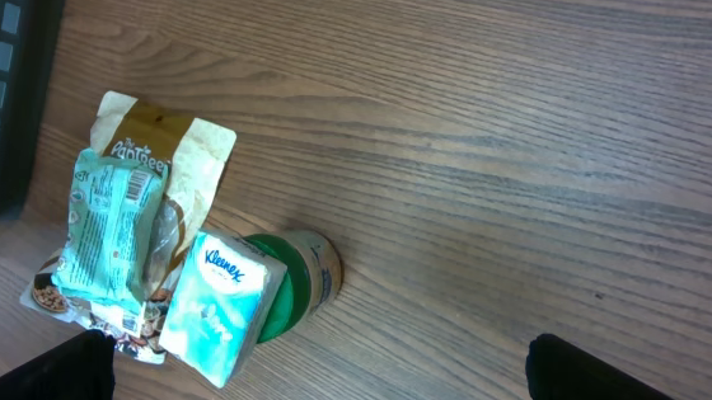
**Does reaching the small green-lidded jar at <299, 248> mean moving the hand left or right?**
To bring the tool in line with the small green-lidded jar at <299, 248>, nudge it left.

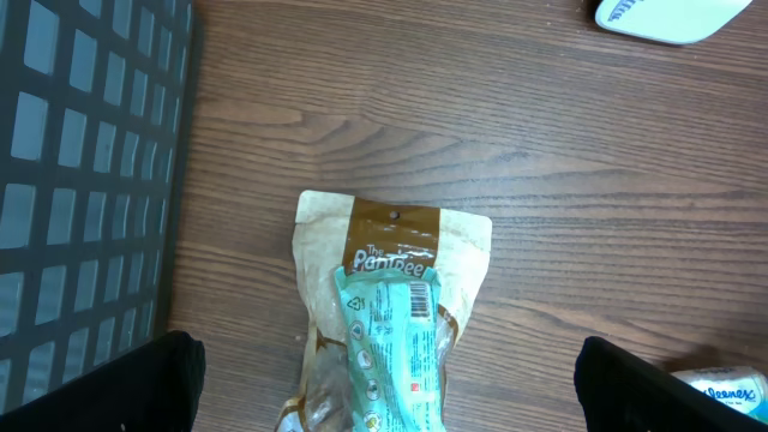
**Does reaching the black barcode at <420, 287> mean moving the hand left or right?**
To bring the tool in line with the black barcode at <420, 287>, nudge it right.

